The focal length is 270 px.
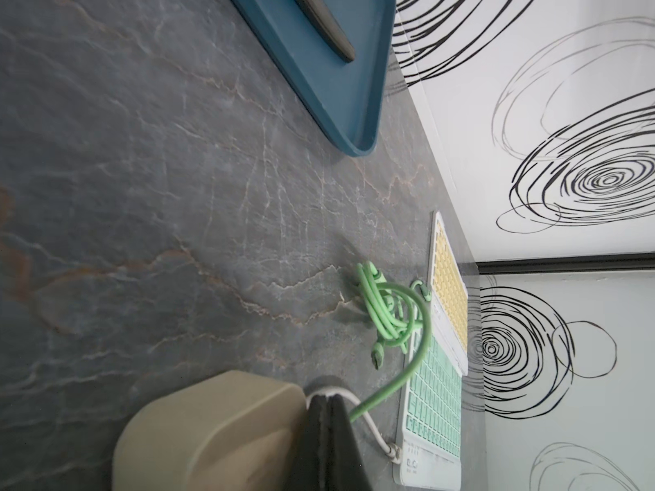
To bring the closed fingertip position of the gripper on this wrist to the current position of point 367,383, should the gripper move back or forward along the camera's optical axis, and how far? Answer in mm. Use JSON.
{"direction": "forward", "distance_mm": 92}

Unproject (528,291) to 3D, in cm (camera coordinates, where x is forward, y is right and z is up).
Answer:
(74.3, 54.5, -11.7)

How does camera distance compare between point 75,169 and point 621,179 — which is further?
point 621,179

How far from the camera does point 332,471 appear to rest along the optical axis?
6.5cm

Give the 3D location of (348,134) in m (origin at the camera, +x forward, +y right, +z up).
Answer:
(0.186, 0.014, 0.070)

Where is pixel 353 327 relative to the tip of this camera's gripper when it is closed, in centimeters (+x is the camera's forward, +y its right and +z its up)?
(8.3, 1.7, 0.1)

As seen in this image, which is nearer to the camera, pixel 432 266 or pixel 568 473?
pixel 432 266

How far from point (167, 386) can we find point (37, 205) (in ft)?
0.183

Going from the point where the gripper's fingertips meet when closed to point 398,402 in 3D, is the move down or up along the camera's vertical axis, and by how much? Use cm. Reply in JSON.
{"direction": "down", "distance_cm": 7.1}

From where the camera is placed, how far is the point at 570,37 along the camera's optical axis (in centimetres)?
30.5

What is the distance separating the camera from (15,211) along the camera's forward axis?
0.060 metres

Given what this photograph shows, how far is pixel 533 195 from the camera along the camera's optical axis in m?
0.532

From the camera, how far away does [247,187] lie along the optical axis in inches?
4.53

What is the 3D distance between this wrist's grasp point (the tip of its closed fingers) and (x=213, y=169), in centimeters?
8.9

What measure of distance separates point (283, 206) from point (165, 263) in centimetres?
6.0

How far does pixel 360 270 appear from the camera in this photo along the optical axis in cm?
15.4

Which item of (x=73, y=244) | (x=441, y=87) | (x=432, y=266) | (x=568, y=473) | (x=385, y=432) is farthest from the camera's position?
(x=568, y=473)

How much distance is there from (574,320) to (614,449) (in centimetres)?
24.6

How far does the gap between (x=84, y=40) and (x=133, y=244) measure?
0.052 meters

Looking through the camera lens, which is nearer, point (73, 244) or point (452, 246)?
point (73, 244)

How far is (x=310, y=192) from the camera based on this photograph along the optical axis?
0.498ft

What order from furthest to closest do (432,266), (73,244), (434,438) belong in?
(432,266), (434,438), (73,244)

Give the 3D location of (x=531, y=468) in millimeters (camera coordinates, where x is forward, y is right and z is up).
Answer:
(610, 459, -469)

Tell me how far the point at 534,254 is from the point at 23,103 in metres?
0.905

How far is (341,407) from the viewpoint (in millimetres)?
84

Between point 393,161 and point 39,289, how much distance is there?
0.837ft

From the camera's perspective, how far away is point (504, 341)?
728 mm
